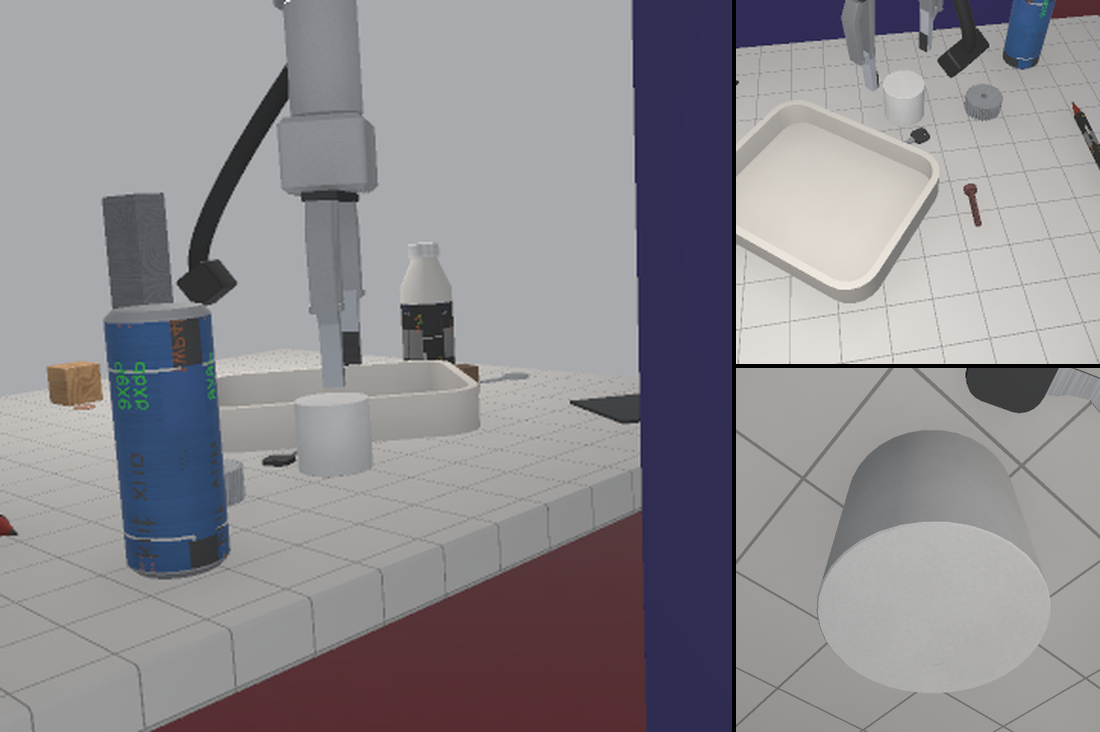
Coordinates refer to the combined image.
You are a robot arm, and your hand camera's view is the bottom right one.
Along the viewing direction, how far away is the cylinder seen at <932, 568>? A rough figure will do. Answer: About 9 centimetres.
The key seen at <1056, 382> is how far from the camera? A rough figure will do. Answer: About 11 centimetres.
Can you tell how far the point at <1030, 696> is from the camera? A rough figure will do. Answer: About 19 centimetres.
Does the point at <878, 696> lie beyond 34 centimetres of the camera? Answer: No.
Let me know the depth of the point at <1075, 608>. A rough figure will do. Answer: About 16 centimetres.
